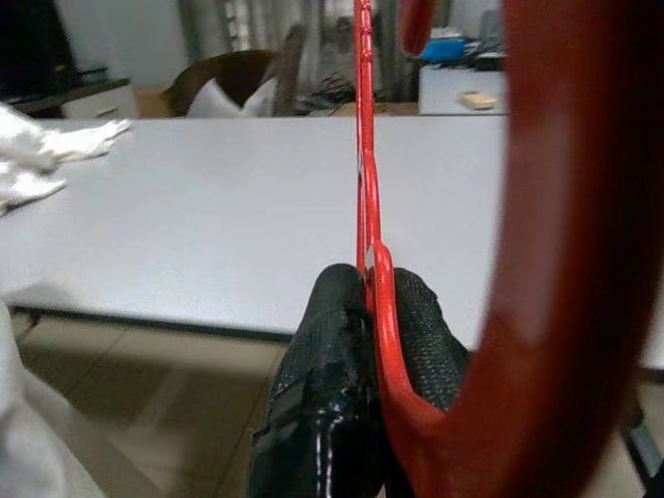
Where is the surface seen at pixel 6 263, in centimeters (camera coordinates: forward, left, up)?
(45.3, 35.6, -2.0)

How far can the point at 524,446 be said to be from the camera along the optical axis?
0.051 m

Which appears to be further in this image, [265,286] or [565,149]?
[265,286]

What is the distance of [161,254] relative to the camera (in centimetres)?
44.2

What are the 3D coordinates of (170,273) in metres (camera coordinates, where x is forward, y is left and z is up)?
(0.408, 0.159, -0.028)

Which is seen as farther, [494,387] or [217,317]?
[217,317]

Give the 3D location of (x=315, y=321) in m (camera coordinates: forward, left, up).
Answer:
(0.070, 0.003, -0.013)

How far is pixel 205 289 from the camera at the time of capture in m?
0.379

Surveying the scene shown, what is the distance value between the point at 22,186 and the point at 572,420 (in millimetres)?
736

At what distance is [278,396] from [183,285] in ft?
1.160

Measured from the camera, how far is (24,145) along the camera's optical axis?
26.09 inches

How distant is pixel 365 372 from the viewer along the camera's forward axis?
0.203 feet

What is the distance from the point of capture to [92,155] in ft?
2.575

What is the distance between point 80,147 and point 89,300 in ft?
1.752

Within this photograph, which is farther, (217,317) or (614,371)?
(217,317)

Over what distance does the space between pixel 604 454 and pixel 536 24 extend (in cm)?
5.4

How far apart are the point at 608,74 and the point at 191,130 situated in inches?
38.31

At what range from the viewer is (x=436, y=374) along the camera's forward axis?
0.210ft

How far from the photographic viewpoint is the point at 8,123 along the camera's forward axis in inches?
25.94

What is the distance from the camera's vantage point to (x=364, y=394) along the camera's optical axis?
6.2 cm

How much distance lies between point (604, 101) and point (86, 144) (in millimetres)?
924
